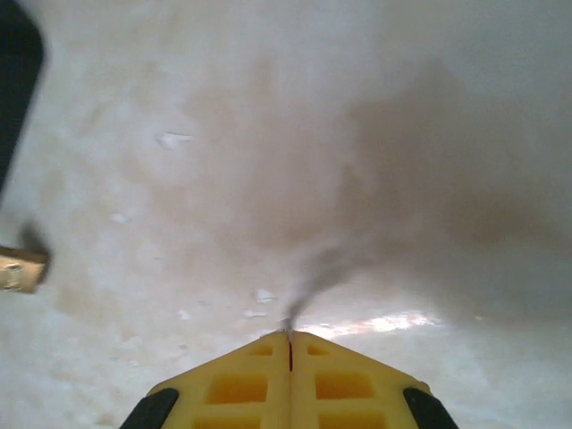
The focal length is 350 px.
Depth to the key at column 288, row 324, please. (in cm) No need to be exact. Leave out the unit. 13
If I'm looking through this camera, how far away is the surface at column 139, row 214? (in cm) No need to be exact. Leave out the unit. 16
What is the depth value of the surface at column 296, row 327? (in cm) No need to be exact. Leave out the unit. 13
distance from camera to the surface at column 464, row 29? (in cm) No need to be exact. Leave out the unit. 9
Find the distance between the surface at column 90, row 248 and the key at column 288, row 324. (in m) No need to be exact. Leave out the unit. 0.12
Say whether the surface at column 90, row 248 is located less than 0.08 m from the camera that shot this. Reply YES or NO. NO
